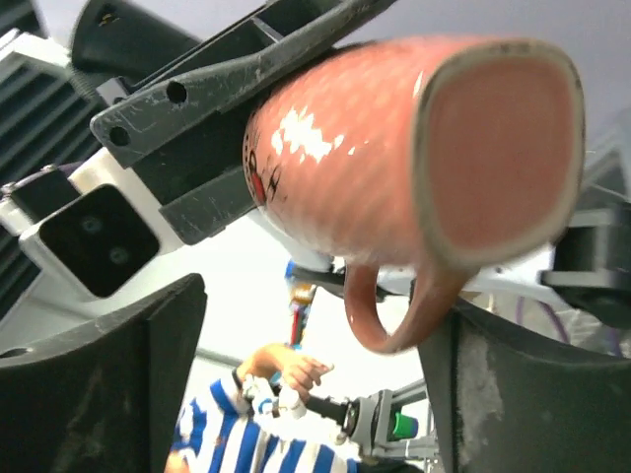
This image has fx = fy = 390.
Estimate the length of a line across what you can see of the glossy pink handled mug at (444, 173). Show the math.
Real size: about 6.0 cm
Opposite edges: (351, 47), (508, 259)
Size in the image = sqrt((508 - 351)^2 + (259 - 47)^2) = 264 px
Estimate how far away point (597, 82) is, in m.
0.485
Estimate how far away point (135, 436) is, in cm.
8.7
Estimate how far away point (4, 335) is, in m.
2.709
